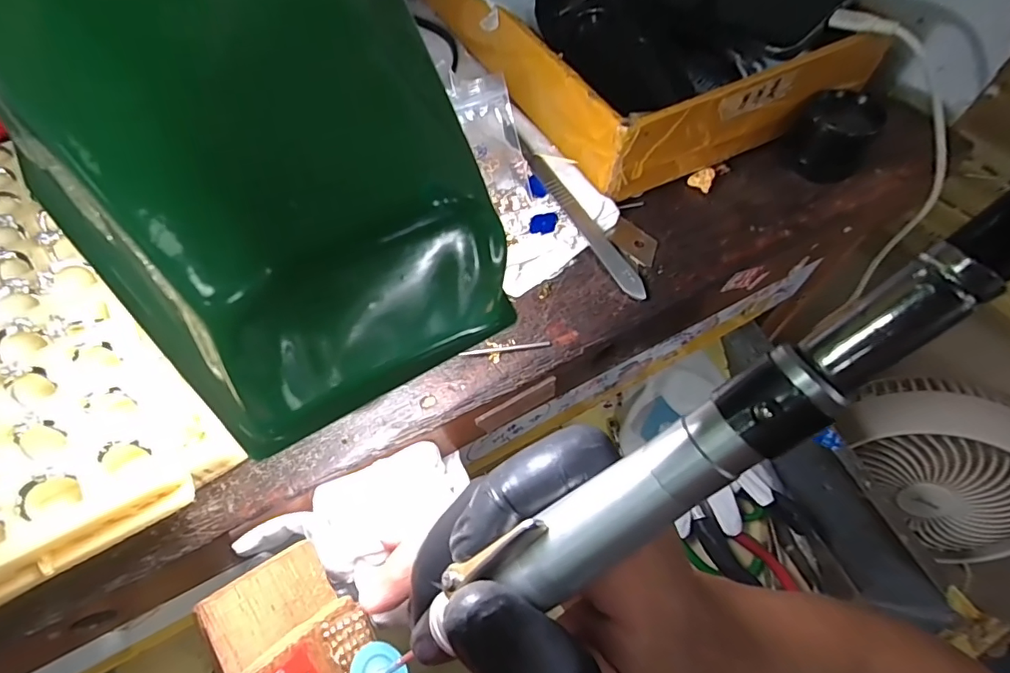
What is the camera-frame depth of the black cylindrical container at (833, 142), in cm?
26.7
